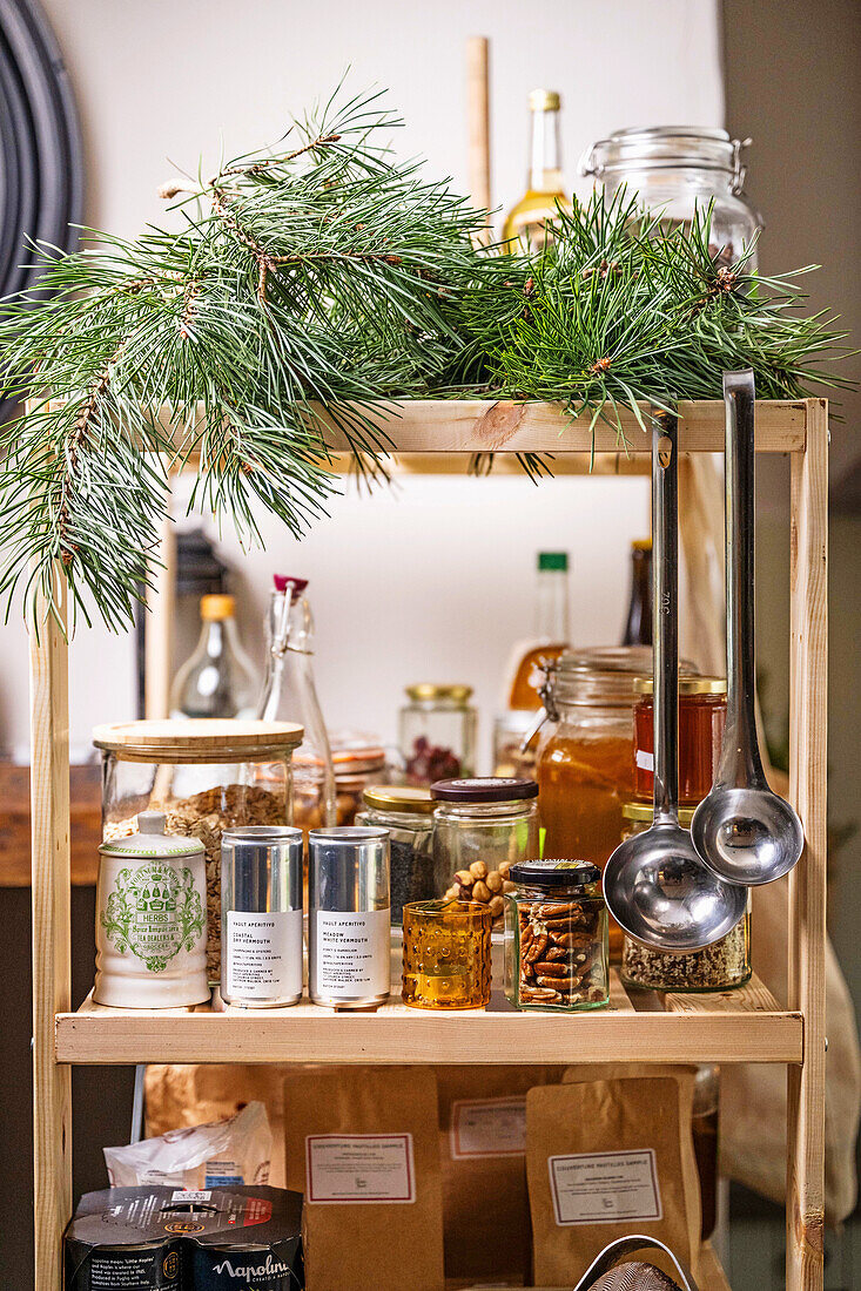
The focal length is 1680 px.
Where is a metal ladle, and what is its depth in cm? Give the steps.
Location: (666, 849)
Edge pixels: (663, 418), (670, 950)
Size in pixels = sqrt((670 - 663)^2 + (950 - 418)^2) = 532 px
Physical size ≈ 31.7 cm
Distance = focal length * physical size / size in pixels = 1680 * 31.7 / 532 = 100.1 cm
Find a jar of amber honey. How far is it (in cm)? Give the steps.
Location: (589, 751)
Edge pixels: (599, 648), (612, 955)
Size in pixels = sqrt((612 - 599)^2 + (955 - 648)^2) = 307 px
Physical size ≈ 21.0 cm
Distance = focal length * physical size / size in pixels = 1680 * 21.0 / 307 = 114.9 cm
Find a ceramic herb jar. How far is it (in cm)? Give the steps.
Location: (150, 919)
Edge pixels: (150, 1007), (153, 811)
Size in pixels = sqrt((153 - 150)^2 + (1007 - 811)^2) = 196 px
Physical size ≈ 11.8 cm
Distance = focal length * physical size / size in pixels = 1680 * 11.8 / 196 = 101.1 cm
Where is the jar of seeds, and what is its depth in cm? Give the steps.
Location: (200, 788)
Edge pixels: (95, 728), (287, 824)
Size in pixels = sqrt((287 - 95)^2 + (824 - 728)^2) = 215 px
Physical size ≈ 13.7 cm
Distance = focal length * physical size / size in pixels = 1680 * 13.7 / 215 = 107.1 cm
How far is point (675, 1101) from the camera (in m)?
1.221
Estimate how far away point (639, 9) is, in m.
1.670
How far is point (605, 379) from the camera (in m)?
0.991
